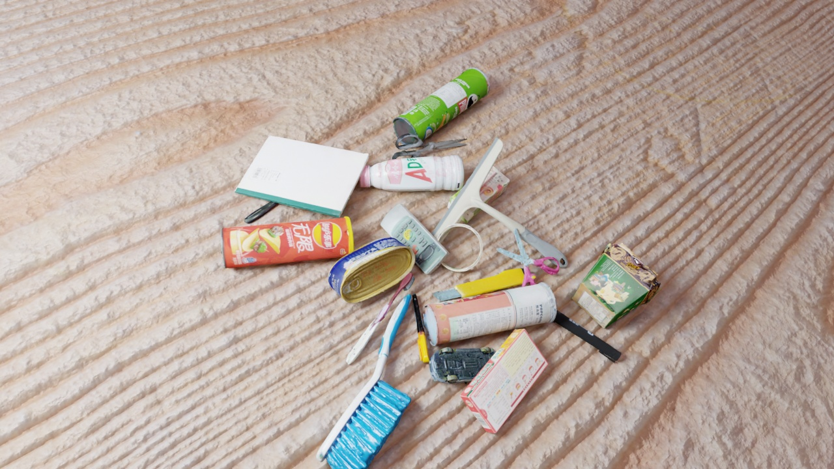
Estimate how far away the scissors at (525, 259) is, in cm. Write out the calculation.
Opposite edges: (513, 231), (558, 272)
Physical size across the view ≈ 10.9 cm
Size in pixels = √((558 - 513)² + (272 - 231)²) = 61 px
Focal length ≈ 600 px
Distance = focal length · physical size / size in pixels = 600 · 10.9 / 61 = 107.2 cm
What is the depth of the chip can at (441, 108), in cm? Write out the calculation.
Opposite edges: (395, 142), (487, 79)
Physical size across the view ≈ 23.2 cm
Size in pixels = √((487 - 395)² + (142 - 79)²) = 112 px
Distance = focal length · physical size / size in pixels = 600 · 23.2 / 112 = 124.3 cm
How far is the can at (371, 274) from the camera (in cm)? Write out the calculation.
Opposite edges: (332, 289), (411, 250)
Physical size across the view ≈ 14.8 cm
Size in pixels = √((411 - 332)² + (289 - 250)²) = 88 px
Distance = focal length · physical size / size in pixels = 600 · 14.8 / 88 = 100.9 cm
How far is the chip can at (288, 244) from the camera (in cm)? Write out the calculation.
Opposite edges: (223, 249), (353, 236)
Physical size across the view ≈ 22.1 cm
Size in pixels = √((353 - 223)² + (249 - 236)²) = 131 px
Distance = focal length · physical size / size in pixels = 600 · 22.1 / 131 = 101.2 cm
